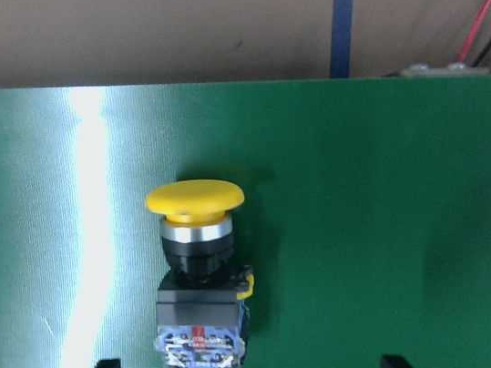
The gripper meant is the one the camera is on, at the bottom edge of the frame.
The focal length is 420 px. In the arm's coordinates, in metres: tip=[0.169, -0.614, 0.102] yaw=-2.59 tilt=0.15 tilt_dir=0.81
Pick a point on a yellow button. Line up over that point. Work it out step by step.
Yellow button: at (198, 200)
Where the gripper would land: (250, 350)
Error right in the image: about -0.018 m
Error up in the image: about 0.063 m
Image right, in the arm's axes = (cos(yaw), sin(yaw)) = (cos(-2.59), sin(-2.59)) = (-0.852, -0.524)
Image up, in the arm's axes = (-sin(yaw), cos(yaw)) = (0.524, -0.852)
Move = error right * image right + error up * image up = -0.018 * (-0.852, -0.524) + 0.063 * (0.524, -0.852) = (0.048, -0.044) m
Target = tip + move = (0.169, -0.614) + (0.048, -0.044) = (0.217, -0.658) m
Length of the move = sqrt(0.048^2 + (-0.044)^2) = 0.065 m
Lined up before the move (within 0.02 m)? 0.065 >= 0.02, so no
